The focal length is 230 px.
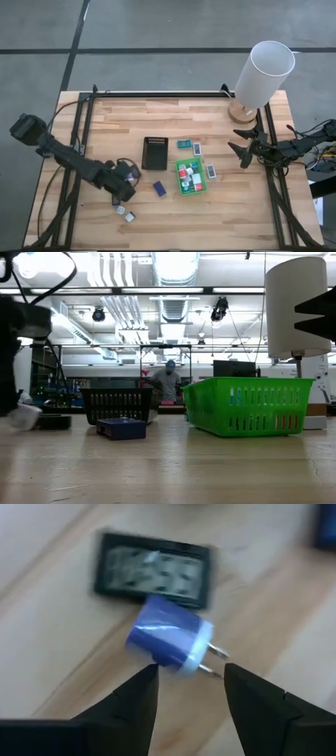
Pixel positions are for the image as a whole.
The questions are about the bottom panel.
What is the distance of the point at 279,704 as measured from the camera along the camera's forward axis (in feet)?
0.21

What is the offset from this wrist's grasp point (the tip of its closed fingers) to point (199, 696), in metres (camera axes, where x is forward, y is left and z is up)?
(0.020, -0.005, -0.018)

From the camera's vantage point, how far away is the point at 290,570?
0.14m

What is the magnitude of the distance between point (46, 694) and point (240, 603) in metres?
0.12

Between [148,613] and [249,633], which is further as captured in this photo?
[249,633]

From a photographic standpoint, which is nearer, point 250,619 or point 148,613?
point 148,613

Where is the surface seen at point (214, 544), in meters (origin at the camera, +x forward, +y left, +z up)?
(0.135, -0.028, 0.051)

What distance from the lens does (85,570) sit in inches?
4.92

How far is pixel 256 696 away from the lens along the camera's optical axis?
0.236ft

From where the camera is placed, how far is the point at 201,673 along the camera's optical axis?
13.0cm

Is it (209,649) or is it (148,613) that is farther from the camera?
(209,649)

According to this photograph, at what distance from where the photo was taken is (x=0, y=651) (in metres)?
0.12

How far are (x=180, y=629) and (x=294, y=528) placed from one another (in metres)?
0.11

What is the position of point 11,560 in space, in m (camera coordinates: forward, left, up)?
(0.120, 0.082, 0.037)

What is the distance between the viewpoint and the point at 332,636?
0.14 metres

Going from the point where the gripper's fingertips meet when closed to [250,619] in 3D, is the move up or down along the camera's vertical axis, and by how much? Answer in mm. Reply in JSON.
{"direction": "up", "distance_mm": 26}

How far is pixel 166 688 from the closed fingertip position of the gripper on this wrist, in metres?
0.03

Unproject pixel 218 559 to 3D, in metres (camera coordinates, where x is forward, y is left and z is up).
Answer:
(0.135, -0.030, 0.043)

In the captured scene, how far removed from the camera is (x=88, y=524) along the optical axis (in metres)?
0.13

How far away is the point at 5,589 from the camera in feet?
0.39

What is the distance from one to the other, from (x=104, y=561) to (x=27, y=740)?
96mm

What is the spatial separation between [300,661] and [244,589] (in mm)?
57

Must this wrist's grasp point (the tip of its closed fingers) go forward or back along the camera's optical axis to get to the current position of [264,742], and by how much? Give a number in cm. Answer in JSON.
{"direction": "back", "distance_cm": 4.1}

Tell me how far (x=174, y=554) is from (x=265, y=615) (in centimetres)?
6.7

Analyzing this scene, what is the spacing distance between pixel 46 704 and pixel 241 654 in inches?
4.36
